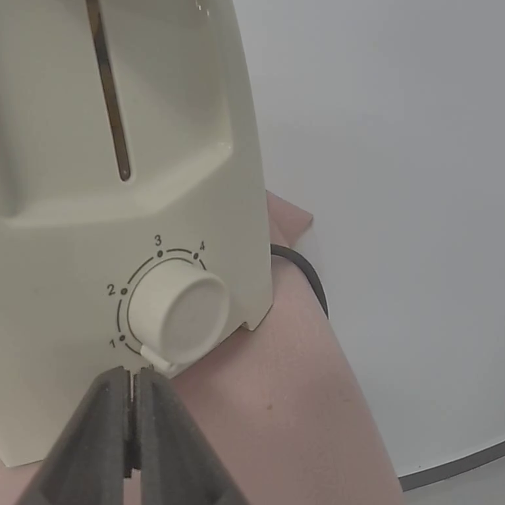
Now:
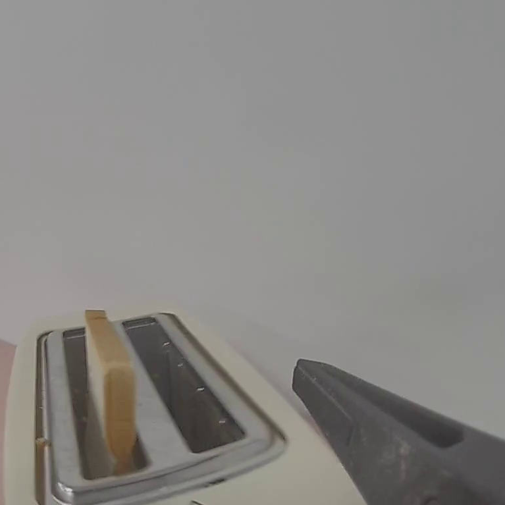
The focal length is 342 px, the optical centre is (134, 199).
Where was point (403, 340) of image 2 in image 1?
[266, 77]
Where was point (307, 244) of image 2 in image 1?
hidden
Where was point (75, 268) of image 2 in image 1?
out of view
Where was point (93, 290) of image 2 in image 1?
out of view
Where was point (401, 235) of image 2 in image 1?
out of view
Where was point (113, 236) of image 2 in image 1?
out of view
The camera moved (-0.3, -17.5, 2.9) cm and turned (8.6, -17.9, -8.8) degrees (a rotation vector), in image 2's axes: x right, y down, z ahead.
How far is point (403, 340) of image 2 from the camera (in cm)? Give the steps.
In image 1: (266, 77)
Lens distortion: too large to triangulate
Depth by eye ≈ 24.4 cm
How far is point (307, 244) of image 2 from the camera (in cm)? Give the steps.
In image 1: hidden, so can't triangulate
Depth by eye ≈ 28.3 cm
